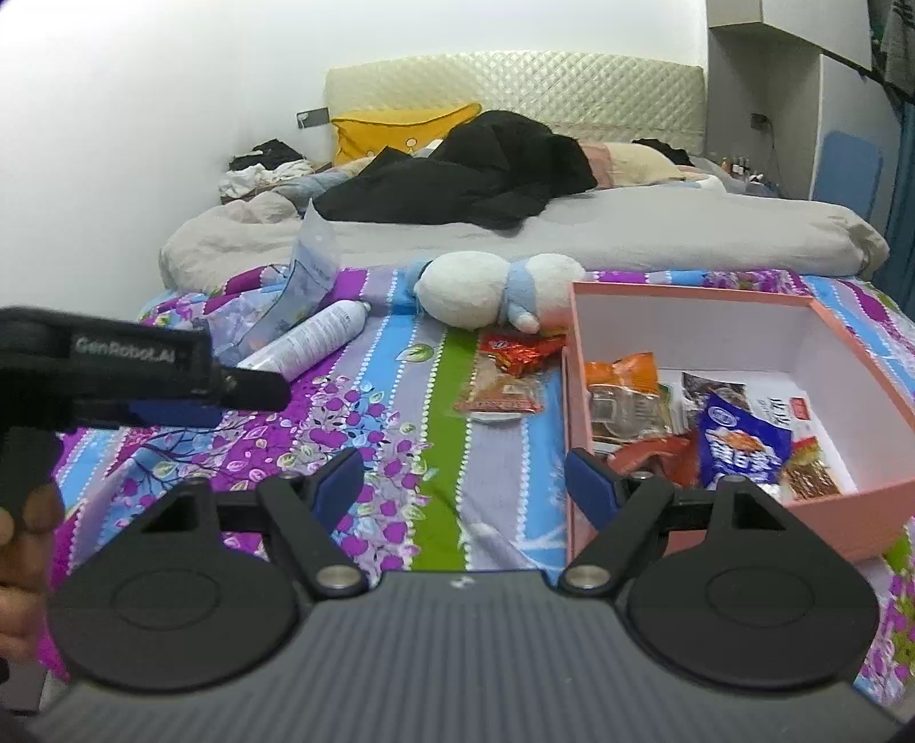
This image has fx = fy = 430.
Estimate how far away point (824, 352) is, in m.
0.380
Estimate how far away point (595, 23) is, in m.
1.471
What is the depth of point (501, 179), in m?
0.897
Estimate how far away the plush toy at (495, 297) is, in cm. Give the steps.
Physical size ≈ 9.1 cm
Edges: (494, 323), (497, 256)
Apparent size = sqrt((497 - 494)^2 + (323 - 256)^2) = 67 px
Distance = focal length * physical size / apparent size = 430 * 9.1 / 67 = 58.4 cm
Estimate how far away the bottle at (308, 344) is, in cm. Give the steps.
Physical size ≈ 5.7 cm
Edges: (297, 325), (319, 361)
Apparent size = sqrt((319 - 297)^2 + (361 - 325)^2) = 42 px
Distance = focal length * physical size / apparent size = 430 * 5.7 / 42 = 58.4 cm
